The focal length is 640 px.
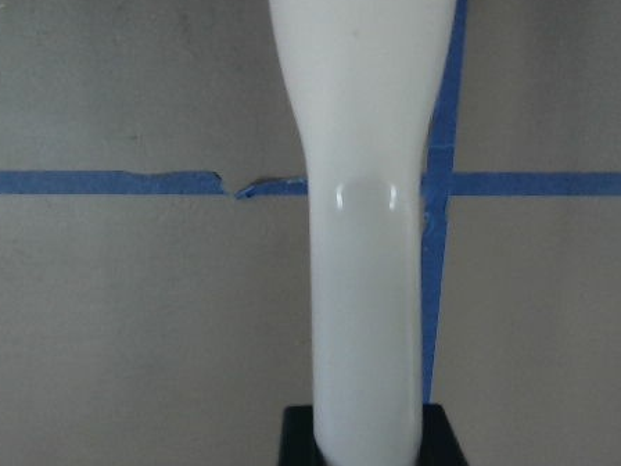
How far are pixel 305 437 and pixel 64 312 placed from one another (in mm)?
174

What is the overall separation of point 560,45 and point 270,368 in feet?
0.582

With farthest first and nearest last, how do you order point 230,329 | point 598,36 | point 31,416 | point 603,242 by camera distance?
point 31,416
point 230,329
point 603,242
point 598,36

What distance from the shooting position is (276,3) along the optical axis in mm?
129

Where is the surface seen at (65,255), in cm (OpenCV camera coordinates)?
(-10.1, 0.9, 26.6)

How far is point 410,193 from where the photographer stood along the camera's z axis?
134 millimetres

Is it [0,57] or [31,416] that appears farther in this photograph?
[31,416]

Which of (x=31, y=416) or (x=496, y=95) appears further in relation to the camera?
(x=31, y=416)

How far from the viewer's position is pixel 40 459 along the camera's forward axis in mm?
322

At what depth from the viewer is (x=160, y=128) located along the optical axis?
9.41 inches

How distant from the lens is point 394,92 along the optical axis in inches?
5.01

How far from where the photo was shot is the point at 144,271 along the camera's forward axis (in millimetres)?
269

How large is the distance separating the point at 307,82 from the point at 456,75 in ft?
0.365

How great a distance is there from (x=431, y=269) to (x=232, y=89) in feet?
0.352

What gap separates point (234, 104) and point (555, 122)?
0.117 meters

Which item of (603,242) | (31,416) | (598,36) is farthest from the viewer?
(31,416)

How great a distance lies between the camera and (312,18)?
4.91 inches

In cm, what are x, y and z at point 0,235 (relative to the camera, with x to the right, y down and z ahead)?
(-12.6, 0.1, 26.3)

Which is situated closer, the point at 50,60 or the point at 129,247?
the point at 50,60

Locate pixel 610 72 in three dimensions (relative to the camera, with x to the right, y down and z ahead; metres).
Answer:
(0.105, -0.056, 0.223)

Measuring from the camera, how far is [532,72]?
8.82 inches

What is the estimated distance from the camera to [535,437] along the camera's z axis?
304mm
